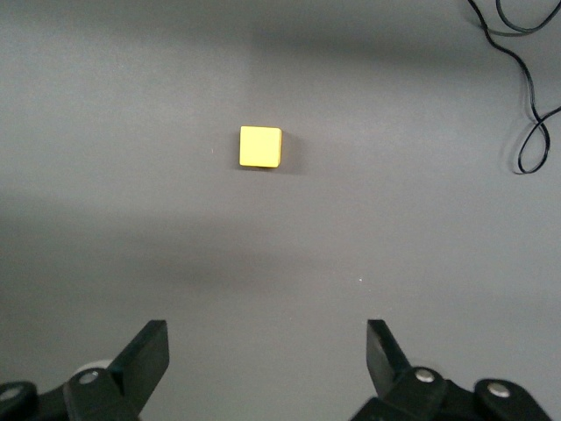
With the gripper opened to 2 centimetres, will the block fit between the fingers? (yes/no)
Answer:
No
